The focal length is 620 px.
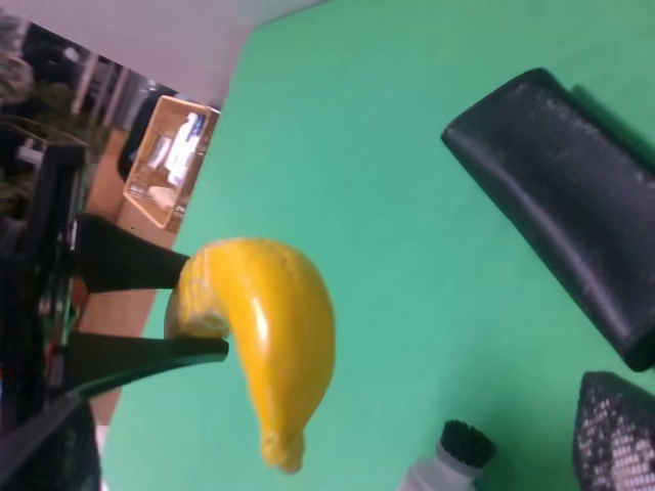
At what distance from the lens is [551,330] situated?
0.33 metres

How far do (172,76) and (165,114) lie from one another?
0.58m

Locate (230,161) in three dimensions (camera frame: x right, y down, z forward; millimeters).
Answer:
(-113, -100, 720)

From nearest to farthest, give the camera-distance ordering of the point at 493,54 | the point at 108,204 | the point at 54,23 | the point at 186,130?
1. the point at 493,54
2. the point at 54,23
3. the point at 186,130
4. the point at 108,204

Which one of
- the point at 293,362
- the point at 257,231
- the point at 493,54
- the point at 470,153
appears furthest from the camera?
the point at 257,231

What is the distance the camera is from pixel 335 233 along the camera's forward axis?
1.671 ft

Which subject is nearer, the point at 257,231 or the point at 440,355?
the point at 440,355

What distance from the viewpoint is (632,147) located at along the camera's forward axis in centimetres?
28.8

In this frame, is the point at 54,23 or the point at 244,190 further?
the point at 54,23

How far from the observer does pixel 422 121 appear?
467 millimetres

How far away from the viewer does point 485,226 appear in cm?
38.5

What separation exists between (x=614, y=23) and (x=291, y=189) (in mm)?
312

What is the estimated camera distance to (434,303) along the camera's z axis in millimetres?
399

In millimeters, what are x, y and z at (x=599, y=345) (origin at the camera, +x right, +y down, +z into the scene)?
(131, 47, 304)

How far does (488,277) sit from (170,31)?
2.320ft

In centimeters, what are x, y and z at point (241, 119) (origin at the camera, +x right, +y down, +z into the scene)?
(-10.3, -15.0, 73.2)

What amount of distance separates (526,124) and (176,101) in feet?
4.46

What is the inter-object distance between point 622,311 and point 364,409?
20.3 cm

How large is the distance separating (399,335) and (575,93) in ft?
0.60

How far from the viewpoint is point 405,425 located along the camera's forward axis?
0.39 m

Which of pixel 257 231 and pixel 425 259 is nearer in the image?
pixel 425 259

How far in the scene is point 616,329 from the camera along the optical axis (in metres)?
0.26

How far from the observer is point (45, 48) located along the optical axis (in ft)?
14.73
